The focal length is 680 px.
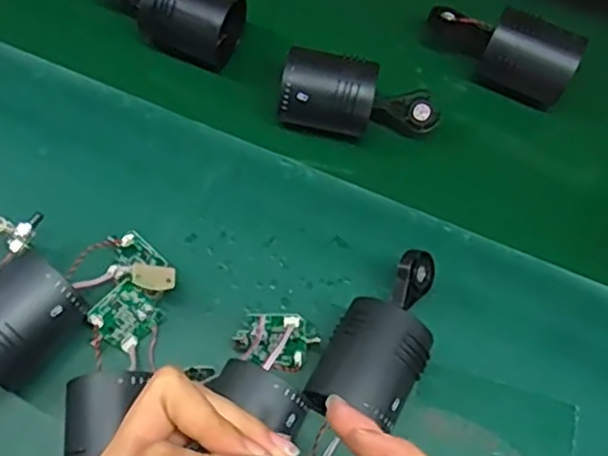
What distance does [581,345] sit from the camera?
448 mm

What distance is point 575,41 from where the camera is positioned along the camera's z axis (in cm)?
50.3

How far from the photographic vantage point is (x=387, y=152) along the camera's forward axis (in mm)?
586

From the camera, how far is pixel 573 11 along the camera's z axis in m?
1.071

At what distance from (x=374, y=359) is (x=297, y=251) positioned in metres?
0.107

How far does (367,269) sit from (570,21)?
0.799 meters

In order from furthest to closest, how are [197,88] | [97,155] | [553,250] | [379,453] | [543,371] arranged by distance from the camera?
[197,88]
[553,250]
[97,155]
[543,371]
[379,453]

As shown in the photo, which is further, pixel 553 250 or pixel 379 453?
pixel 553 250

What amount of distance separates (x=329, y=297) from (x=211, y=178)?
120 mm

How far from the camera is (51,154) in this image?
0.484 m

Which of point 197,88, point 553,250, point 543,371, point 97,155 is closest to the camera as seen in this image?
point 543,371

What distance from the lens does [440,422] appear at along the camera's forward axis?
0.415m

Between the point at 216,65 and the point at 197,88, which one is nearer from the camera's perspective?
the point at 216,65

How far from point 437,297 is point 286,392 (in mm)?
136

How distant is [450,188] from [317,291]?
0.604 feet

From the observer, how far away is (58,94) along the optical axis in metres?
0.498

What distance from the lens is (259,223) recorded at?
467 millimetres

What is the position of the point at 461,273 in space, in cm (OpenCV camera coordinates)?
(10.7, 3.1, 46.4)

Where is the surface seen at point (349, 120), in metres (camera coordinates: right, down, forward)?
(0.033, -0.076, 0.482)

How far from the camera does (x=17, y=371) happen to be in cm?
37.7

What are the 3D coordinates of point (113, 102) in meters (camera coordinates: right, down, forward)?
(-0.143, -0.094, 0.504)
